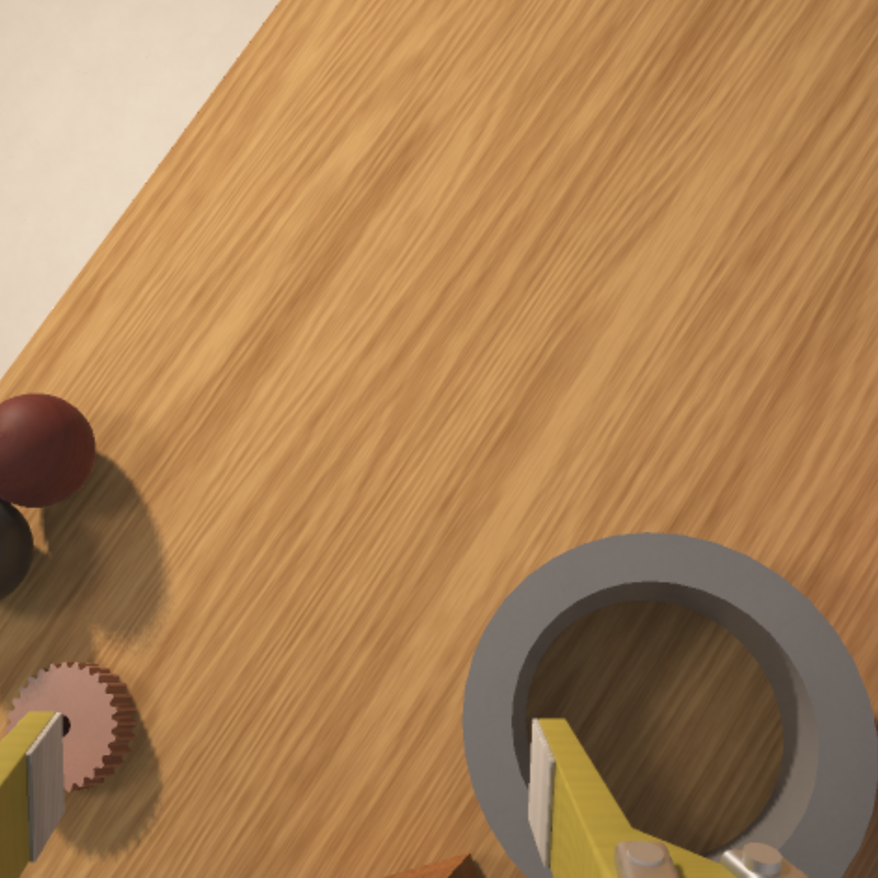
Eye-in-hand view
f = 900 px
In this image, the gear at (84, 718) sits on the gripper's left.
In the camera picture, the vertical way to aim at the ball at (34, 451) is up.
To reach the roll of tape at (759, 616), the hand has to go right.
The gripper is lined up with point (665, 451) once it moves 11.3 centimeters right and 3.2 centimeters up.
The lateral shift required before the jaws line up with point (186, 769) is 4.9 centimeters left.
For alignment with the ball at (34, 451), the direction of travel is left.
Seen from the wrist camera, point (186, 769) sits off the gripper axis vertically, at 7.8 centimeters down.
